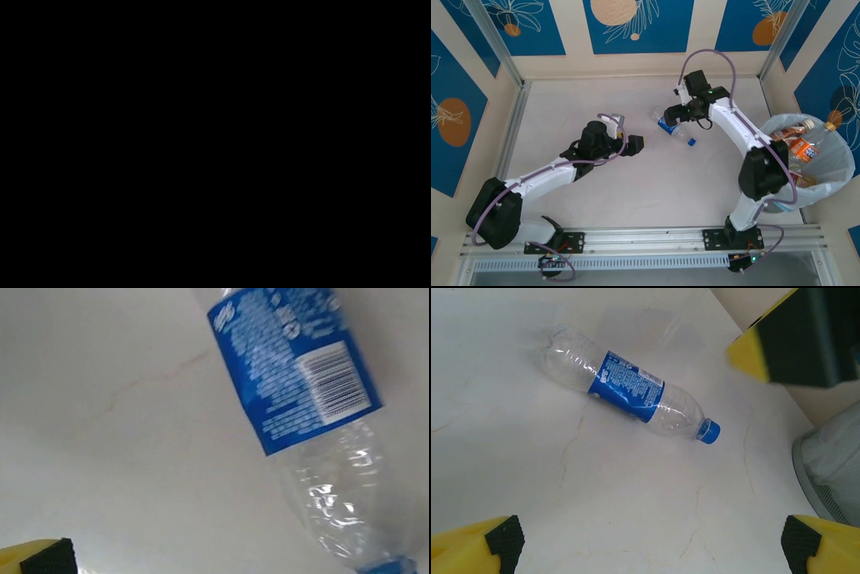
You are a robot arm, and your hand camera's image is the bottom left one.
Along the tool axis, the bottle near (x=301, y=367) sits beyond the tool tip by 10.8 cm.
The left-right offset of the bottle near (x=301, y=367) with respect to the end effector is 0.8 cm to the right.
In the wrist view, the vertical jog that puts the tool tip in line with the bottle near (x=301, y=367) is 0.4 cm up.
